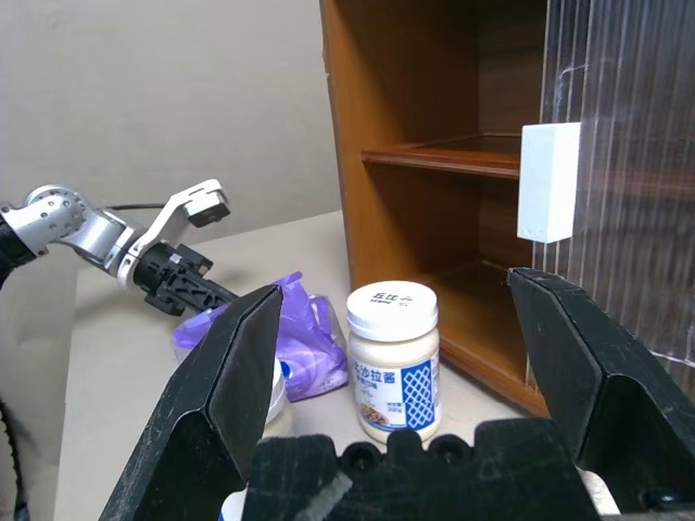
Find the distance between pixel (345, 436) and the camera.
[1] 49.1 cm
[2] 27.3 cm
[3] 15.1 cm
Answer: 2
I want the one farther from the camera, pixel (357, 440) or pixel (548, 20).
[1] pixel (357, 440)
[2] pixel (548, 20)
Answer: 1
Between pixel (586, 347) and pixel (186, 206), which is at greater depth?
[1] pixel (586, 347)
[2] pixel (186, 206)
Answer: 2
